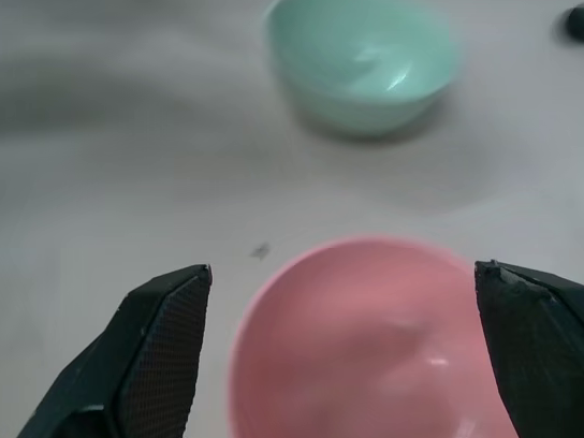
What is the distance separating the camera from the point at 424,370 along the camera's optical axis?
212 mm

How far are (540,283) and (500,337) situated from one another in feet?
0.053

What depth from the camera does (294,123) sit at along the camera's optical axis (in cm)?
30.9

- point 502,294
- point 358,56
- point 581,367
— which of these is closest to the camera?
point 581,367

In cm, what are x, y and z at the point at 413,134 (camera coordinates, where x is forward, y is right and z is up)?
(31.5, 9.1, 6.3)

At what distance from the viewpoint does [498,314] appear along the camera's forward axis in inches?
3.42

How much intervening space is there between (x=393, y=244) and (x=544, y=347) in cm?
12.4

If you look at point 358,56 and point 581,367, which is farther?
point 358,56

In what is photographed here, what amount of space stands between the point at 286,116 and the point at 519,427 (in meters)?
0.266

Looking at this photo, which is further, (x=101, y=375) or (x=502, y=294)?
(x=502, y=294)

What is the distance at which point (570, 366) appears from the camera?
0.062 metres

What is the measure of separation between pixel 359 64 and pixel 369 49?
0.016 metres

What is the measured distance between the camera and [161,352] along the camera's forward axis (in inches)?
2.77

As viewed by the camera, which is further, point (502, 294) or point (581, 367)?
point (502, 294)

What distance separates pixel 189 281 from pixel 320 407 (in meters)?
0.136

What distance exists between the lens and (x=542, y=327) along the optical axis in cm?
7.0

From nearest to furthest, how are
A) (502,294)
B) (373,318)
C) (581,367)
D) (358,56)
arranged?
(581,367) → (502,294) → (373,318) → (358,56)

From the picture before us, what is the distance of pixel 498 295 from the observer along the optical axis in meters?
0.087

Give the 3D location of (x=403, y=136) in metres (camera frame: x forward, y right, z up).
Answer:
(0.313, 0.083, 0.061)

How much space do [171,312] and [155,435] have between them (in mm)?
20

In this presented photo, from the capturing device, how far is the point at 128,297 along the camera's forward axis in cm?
7.8

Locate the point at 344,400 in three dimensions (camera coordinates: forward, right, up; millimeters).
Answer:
(200, 25, -88)

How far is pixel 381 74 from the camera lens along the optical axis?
0.342 m
